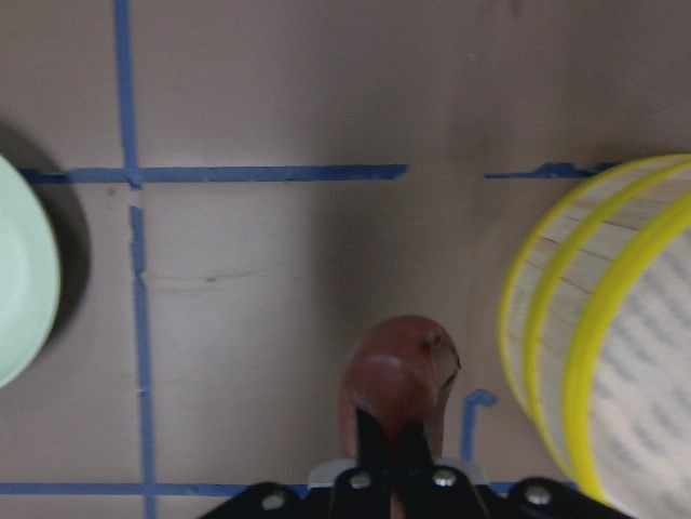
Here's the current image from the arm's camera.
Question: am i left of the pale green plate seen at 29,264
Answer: no

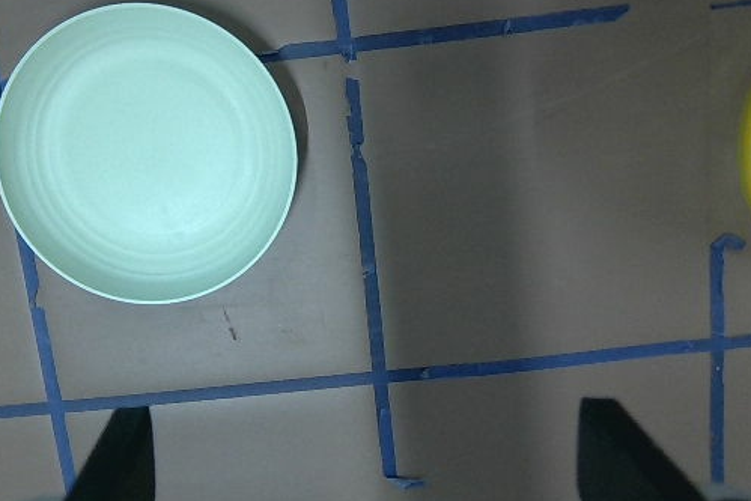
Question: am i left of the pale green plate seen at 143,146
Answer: no

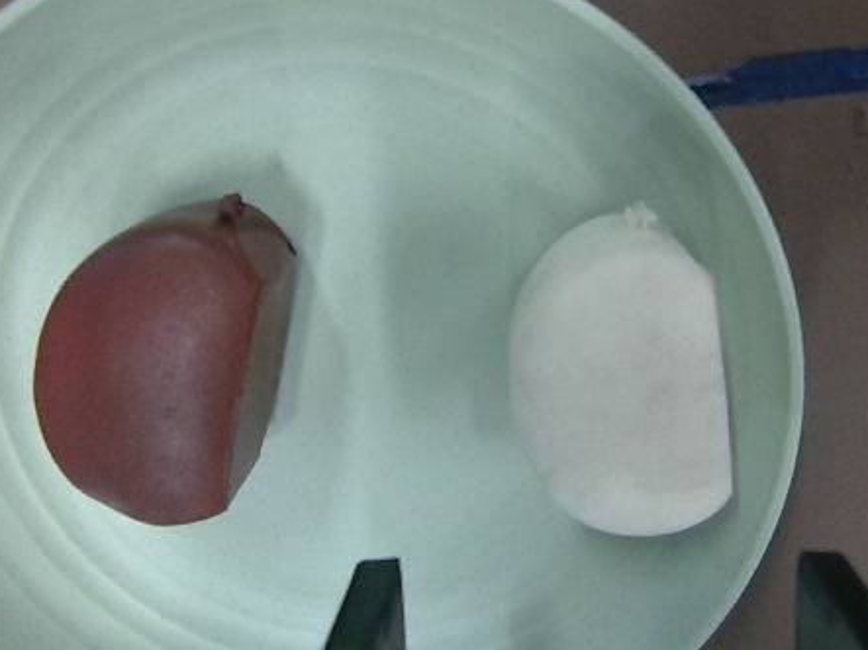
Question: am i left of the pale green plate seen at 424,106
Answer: no

